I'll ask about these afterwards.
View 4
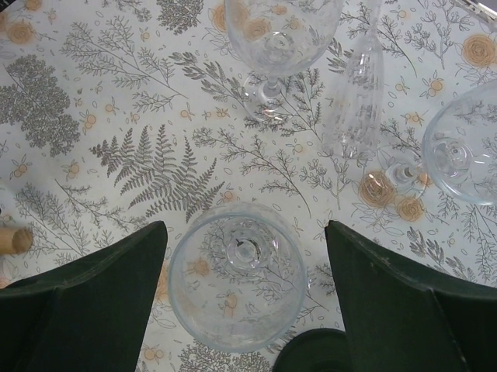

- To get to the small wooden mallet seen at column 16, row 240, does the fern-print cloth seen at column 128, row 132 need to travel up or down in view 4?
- Down
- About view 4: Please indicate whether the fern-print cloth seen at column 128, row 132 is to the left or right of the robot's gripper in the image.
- Left
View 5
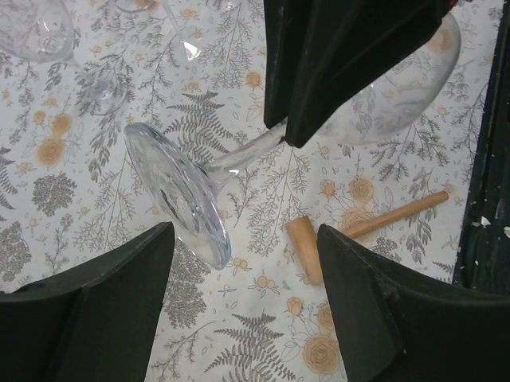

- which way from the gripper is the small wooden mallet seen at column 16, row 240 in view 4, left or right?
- Left
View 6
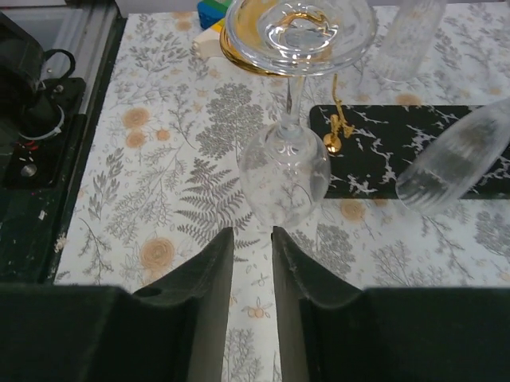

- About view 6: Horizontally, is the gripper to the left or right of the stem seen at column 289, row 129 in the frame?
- Left
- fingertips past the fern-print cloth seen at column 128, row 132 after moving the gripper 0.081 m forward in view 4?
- No
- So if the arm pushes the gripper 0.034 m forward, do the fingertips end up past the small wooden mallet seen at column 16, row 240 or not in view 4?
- No
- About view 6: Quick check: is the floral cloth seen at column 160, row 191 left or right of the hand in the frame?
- Left
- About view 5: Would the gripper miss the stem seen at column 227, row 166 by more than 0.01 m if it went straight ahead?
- Yes
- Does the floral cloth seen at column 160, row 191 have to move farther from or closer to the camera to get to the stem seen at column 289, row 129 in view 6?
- Closer
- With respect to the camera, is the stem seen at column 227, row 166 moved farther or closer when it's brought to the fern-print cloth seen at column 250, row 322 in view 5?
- Farther
